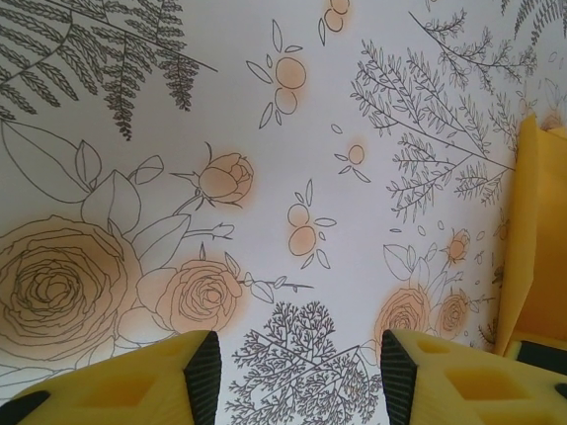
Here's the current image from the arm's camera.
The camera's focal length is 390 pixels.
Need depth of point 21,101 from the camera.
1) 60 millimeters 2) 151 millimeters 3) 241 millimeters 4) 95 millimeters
4
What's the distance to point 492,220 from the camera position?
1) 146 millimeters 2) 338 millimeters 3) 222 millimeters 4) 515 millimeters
3
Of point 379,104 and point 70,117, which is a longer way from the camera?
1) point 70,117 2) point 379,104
2
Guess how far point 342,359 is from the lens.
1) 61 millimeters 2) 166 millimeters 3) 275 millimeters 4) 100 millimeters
2
